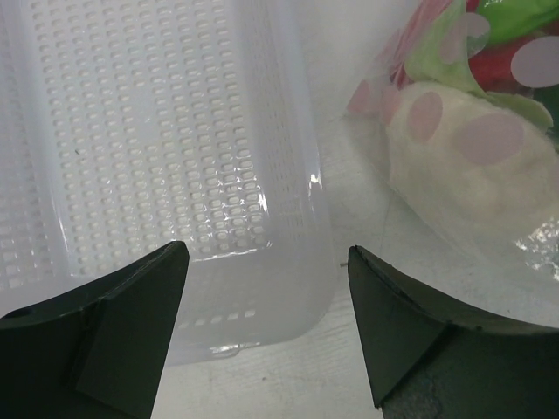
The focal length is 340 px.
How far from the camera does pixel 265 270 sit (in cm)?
29.5

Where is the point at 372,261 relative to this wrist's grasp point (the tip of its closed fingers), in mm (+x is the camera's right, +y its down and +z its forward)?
(38, -1, -31)

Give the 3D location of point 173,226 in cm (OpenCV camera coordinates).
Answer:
(-9.1, 1.1, 29.9)

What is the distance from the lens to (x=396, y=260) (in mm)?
287

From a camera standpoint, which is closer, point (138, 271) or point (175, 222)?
point (138, 271)

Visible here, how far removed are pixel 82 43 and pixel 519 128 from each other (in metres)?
0.340

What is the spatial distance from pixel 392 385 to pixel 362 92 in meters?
0.247

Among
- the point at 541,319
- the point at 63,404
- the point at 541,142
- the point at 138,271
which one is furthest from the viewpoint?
the point at 541,319

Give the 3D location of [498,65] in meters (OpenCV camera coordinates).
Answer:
(0.110, -0.074, 0.169)

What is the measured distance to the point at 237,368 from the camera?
0.980 ft

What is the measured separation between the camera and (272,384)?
11.69 inches

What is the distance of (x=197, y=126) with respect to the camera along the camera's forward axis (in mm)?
297

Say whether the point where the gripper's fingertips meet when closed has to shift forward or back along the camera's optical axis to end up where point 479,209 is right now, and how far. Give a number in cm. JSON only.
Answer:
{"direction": "forward", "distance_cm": 3.7}

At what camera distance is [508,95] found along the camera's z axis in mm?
171

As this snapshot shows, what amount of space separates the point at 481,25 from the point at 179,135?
0.747ft

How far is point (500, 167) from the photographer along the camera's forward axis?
0.567ft

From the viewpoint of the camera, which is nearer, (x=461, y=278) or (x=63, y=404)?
(x=63, y=404)

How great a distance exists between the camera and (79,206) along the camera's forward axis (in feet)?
0.999

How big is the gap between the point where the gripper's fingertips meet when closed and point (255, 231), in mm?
146

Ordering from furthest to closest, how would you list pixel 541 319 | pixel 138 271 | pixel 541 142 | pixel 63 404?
pixel 541 319 → pixel 541 142 → pixel 138 271 → pixel 63 404

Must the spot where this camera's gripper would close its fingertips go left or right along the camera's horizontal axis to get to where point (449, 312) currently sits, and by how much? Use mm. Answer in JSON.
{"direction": "right", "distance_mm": 44}

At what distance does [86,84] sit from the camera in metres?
0.302

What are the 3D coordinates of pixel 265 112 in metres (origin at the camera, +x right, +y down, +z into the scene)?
(-0.010, -0.086, 0.291)

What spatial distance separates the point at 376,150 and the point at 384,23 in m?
0.106

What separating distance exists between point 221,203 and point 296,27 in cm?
16.2

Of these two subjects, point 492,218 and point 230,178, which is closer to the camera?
point 492,218
